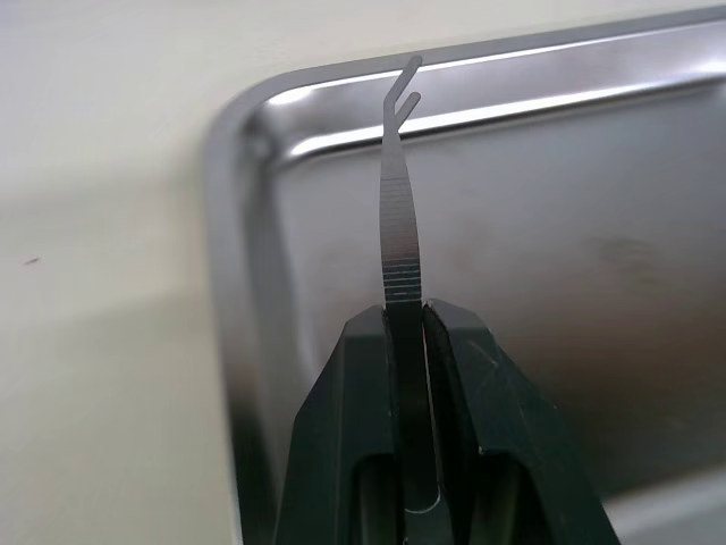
Prompt: Given pixel (547, 409) and pixel (638, 30), return the one farther from the camera.
Options: pixel (547, 409) | pixel (638, 30)
Response: pixel (638, 30)

Prompt: Report the depth value at pixel (462, 95).
Options: 21.9 cm | 13.9 cm | 8.8 cm
Response: 21.9 cm

Prompt: Tell me how far it is between pixel (503, 64) and pixel (462, 95).
Options: 2.6 cm | 1.6 cm
Response: 2.6 cm

Prompt: Who's farther from the camera here, pixel (416, 269) or pixel (503, 64)?
Options: pixel (416, 269) | pixel (503, 64)
Response: pixel (503, 64)

Prompt: Please report the distance between the lens and pixel (300, 320).
Options: 33.8 cm | 15.8 cm | 23.1 cm
Response: 15.8 cm

Prompt: Compute the depth of pixel (230, 271) in camera coordinates.
Options: 16.8 cm | 8.5 cm
Response: 16.8 cm

Prompt: Pixel (416, 269) and pixel (300, 320): distance?
Options: 10.6 cm | 7.2 cm
Response: 7.2 cm

